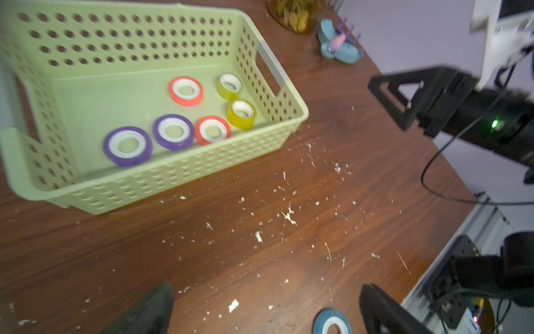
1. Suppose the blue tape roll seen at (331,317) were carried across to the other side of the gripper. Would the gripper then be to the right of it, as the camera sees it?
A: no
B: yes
B
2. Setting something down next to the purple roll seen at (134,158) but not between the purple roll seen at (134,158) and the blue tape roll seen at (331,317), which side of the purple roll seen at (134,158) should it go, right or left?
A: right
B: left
B
